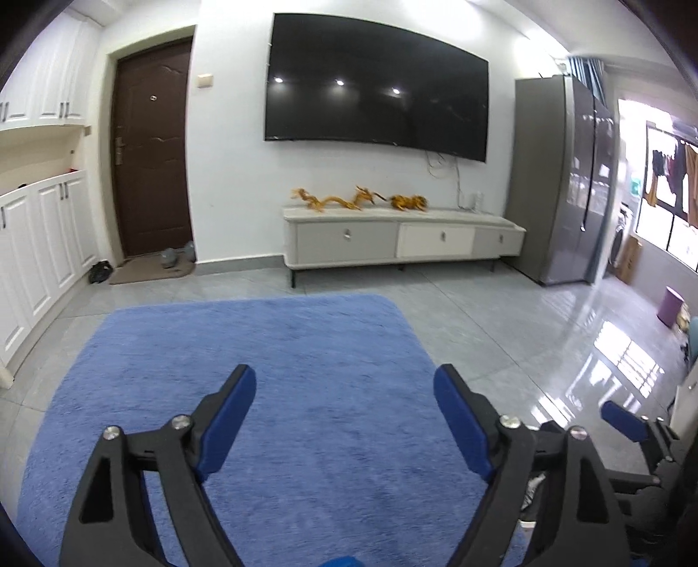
Of the brown door at (151,174) and the wall TV at (375,113), the one nearer the lens is the wall TV.
The camera sees the grey fridge at (563,182) at a depth of 4 feet.
The camera sees the low white TV cabinet at (406,237) at a depth of 5 feet.
Point (287,126) lies at roughly 4 feet from the camera.
Taking point (298,314) as the reference, point (328,284) is farther away by 4 feet.
Going straight from the low white TV cabinet at (406,237) to point (311,359) covers 4 feet.
distance from the wall TV at (375,113) to the grey fridge at (563,182) is roughly 5 feet
